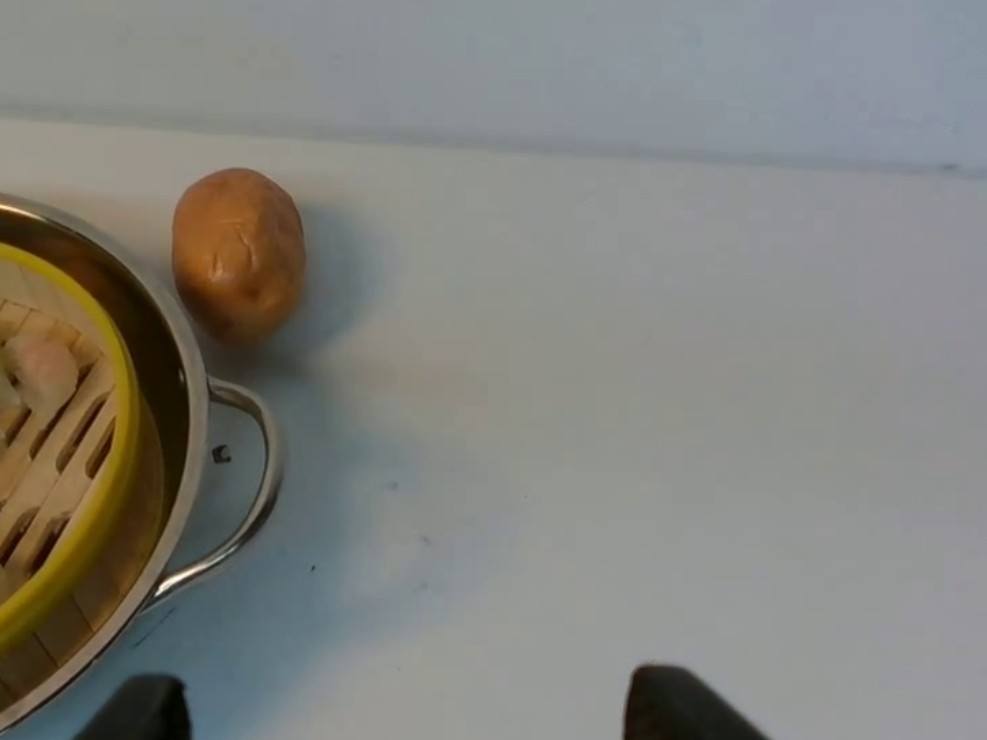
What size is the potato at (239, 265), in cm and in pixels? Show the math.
Actual size: about 8.2 cm
Edges: (239, 168), (239, 345)
Size in the image = 345 - 168 = 177 px
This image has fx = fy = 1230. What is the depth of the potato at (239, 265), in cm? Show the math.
Depth = focal length * actual size / size in the image = 1230 * 8.2 / 177 = 57.0 cm
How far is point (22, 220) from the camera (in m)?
0.536
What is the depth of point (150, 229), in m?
0.629
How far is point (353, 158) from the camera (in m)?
0.649
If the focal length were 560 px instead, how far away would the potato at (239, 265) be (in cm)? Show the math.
Depth = focal length * actual size / size in the image = 560 * 8.2 / 177 = 25.9 cm
